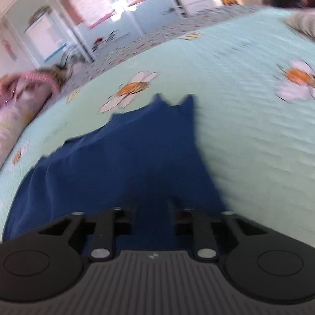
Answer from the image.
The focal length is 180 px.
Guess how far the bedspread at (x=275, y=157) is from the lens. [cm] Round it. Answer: The camera is 15cm from the bedspread at (x=275, y=157).
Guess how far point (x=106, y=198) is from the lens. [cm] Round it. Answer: The camera is 17cm from point (x=106, y=198).
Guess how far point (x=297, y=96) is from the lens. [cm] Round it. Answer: The camera is 18cm from point (x=297, y=96).
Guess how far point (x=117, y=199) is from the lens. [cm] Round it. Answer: The camera is 17cm from point (x=117, y=199).
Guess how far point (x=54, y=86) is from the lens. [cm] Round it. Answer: The camera is 112cm from point (x=54, y=86).
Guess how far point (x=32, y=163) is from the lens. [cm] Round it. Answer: The camera is 46cm from point (x=32, y=163).
